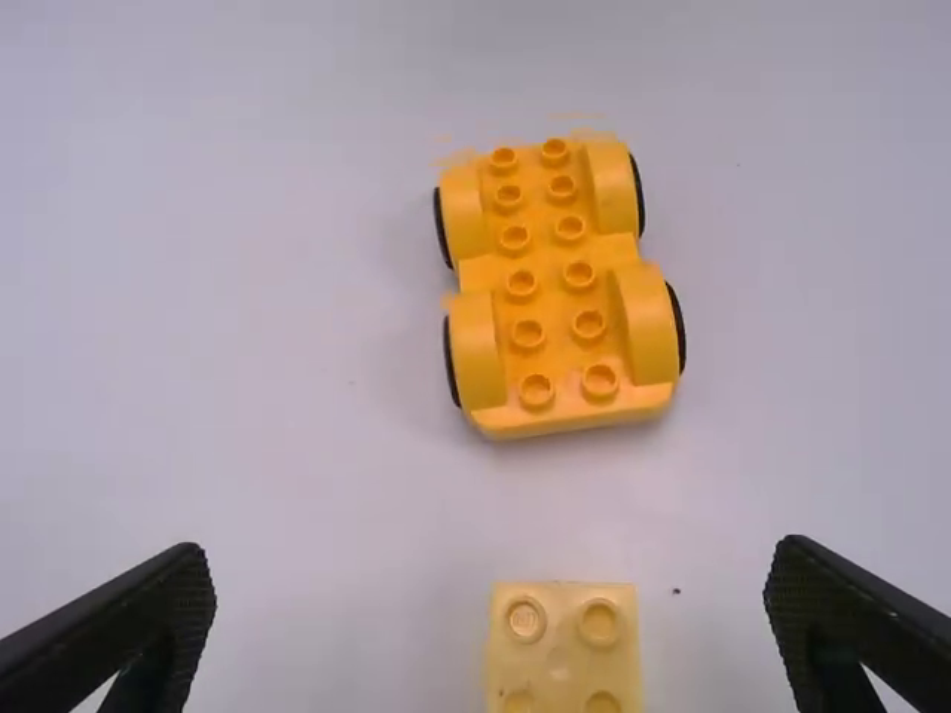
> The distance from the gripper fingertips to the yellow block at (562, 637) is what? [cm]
3.9 centimetres
